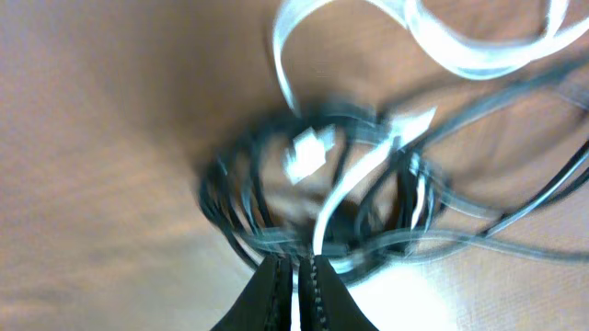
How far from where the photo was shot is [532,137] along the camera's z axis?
0.193 metres

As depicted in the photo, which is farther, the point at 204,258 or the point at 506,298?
the point at 506,298

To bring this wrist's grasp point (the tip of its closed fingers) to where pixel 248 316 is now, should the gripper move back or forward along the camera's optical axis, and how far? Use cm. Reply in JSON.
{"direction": "back", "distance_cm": 3.7}

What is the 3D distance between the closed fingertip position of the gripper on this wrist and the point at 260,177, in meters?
0.090

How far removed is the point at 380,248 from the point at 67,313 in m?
0.191

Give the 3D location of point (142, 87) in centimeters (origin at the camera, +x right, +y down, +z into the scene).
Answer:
(-8.8, -4.4, 16.9)

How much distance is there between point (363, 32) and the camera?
0.178m

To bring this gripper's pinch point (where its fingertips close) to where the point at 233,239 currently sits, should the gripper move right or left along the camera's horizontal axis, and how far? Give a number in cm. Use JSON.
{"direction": "left", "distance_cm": 3.7}

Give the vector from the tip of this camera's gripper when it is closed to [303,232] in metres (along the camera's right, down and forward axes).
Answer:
(0.005, 0.007, 0.088)

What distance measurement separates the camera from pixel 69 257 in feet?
0.563

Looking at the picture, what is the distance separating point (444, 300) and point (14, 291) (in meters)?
0.261

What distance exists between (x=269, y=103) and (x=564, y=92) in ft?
0.630

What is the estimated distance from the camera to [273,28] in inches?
6.82

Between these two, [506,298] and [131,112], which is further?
[506,298]

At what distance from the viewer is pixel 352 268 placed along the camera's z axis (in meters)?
0.188

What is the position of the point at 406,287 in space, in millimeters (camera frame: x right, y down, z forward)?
(71, 79, 192)

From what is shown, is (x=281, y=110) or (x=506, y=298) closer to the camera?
(x=281, y=110)

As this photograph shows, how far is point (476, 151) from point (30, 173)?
0.873 feet

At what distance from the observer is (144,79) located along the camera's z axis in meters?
0.169

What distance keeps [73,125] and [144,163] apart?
44mm

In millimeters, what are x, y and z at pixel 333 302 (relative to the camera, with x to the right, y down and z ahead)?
(8, 29, 64)

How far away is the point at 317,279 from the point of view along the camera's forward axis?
0.248 ft

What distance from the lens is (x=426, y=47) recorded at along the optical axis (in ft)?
0.598

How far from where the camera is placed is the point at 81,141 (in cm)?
16.8

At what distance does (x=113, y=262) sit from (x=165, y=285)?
0.107ft
